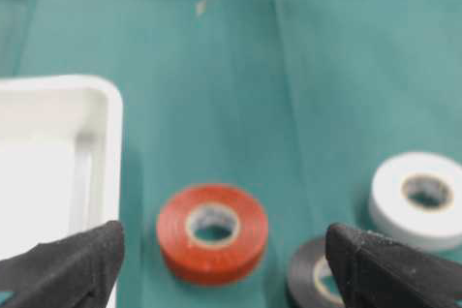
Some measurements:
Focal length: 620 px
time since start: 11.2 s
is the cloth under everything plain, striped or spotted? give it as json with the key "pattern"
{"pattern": "plain"}
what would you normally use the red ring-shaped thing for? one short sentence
it looks like a roll of tape, for sticking or wrapping things.
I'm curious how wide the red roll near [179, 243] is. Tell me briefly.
Looks like 7.3 cm.
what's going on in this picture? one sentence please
a robot gripper is over a teal cloth with a red, a black and a white roll of tape on it, next to a white tray.
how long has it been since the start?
11.2 s
